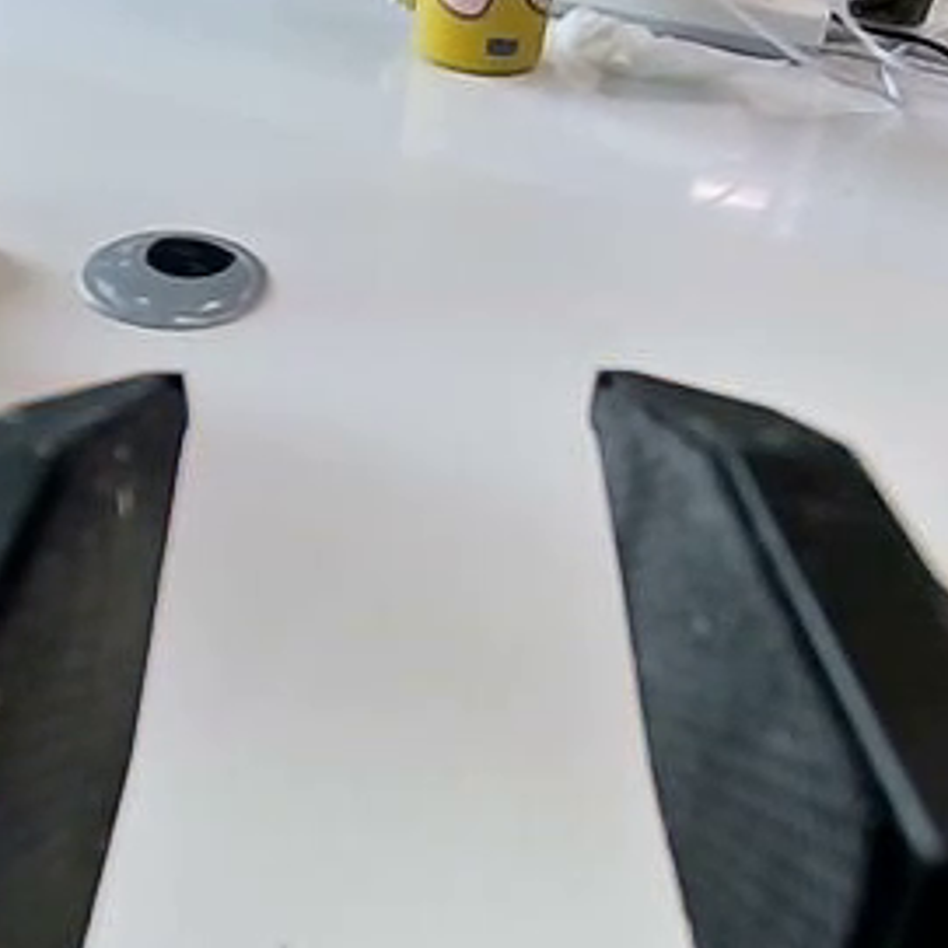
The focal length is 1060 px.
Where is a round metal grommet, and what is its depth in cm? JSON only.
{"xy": [159, 281], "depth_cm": 33.4}
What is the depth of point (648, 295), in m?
0.37
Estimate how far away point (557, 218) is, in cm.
41.2
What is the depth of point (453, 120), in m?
0.49
